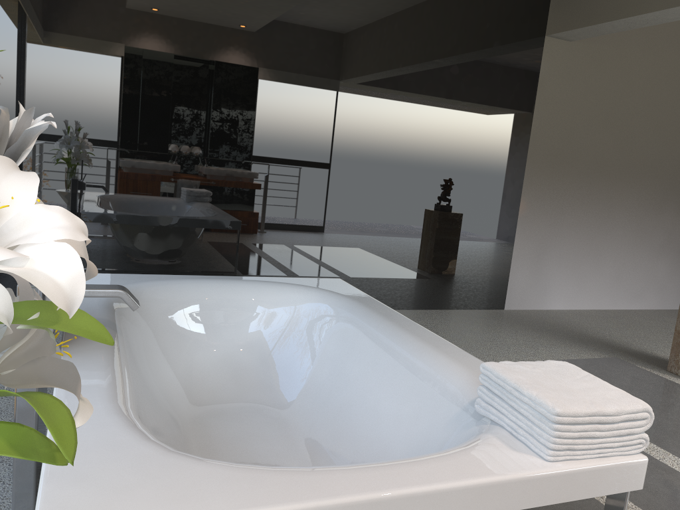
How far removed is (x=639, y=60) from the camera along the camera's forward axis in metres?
5.24

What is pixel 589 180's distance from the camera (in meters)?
5.26

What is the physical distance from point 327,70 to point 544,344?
247 centimetres

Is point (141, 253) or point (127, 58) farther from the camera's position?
point (141, 253)

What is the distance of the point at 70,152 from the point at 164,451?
2.94 meters

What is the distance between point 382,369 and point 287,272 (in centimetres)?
218

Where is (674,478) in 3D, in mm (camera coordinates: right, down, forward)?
(1360, 933, 2395)

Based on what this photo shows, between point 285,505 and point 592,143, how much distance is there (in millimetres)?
4951

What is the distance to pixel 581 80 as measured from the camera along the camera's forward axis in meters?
5.04

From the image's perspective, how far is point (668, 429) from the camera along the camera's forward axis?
2.89 meters

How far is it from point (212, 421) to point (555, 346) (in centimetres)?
268

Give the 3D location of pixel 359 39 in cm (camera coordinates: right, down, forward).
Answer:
(14, -150, 422)

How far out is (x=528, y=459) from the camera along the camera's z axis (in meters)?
1.34

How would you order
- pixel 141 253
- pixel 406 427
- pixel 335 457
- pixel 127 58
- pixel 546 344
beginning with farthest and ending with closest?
pixel 546 344, pixel 141 253, pixel 127 58, pixel 335 457, pixel 406 427

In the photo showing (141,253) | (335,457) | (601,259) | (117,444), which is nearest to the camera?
(117,444)

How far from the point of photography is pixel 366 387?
2.27 meters

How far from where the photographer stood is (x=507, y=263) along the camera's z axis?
200 inches

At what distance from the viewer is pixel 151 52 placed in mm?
3712

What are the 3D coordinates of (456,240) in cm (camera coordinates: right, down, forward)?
(96, -7, 484)

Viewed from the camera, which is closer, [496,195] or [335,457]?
[335,457]

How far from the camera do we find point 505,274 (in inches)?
200

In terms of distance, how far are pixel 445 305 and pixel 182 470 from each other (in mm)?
3947

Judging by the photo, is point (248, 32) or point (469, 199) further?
point (469, 199)
